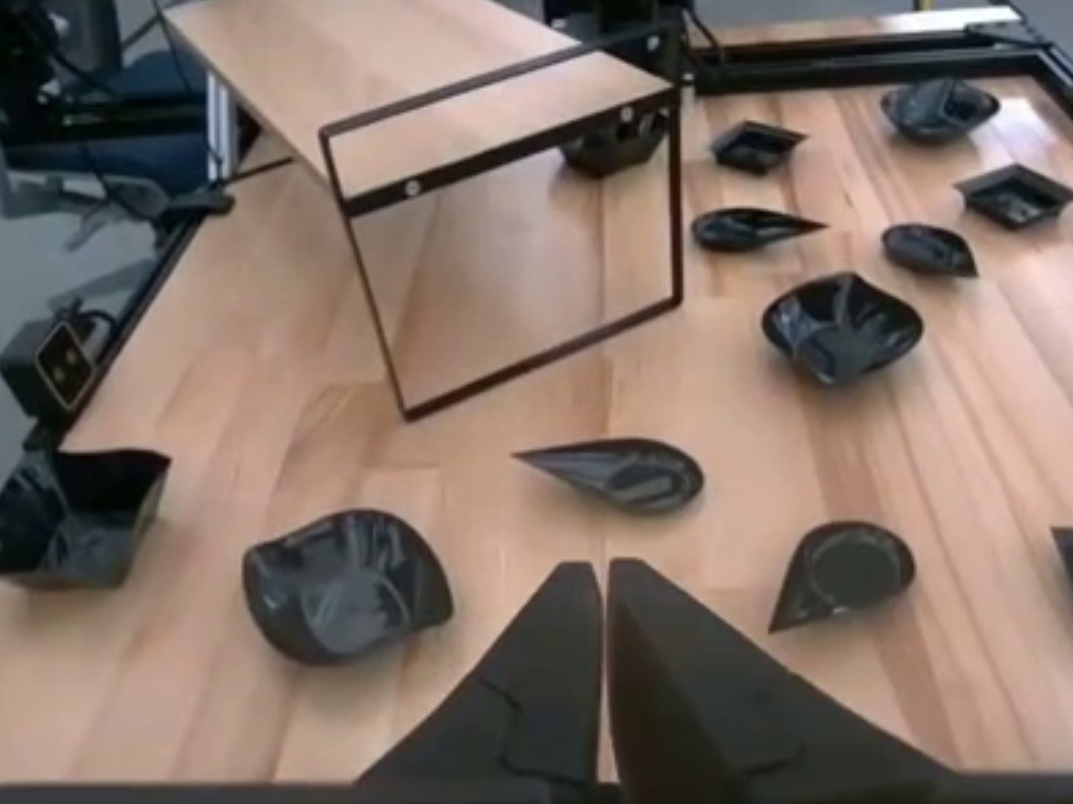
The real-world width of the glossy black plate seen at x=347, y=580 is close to 8.4 centimetres.
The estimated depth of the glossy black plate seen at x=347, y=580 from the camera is 40.4 centimetres.
